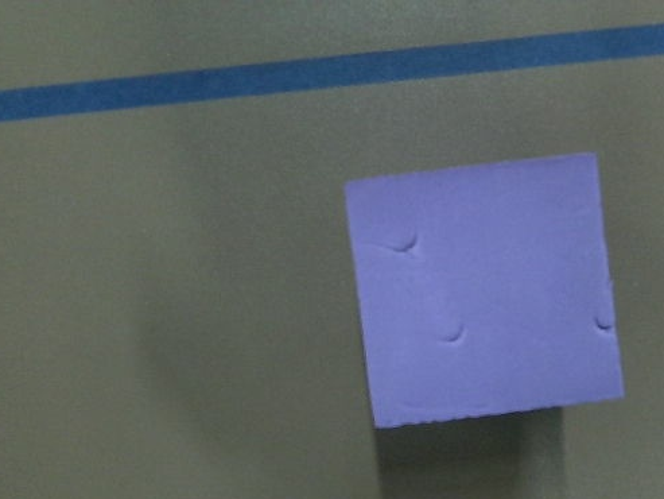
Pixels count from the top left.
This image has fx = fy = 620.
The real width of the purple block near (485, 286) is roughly 2.4in.
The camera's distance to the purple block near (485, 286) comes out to 5.9in.
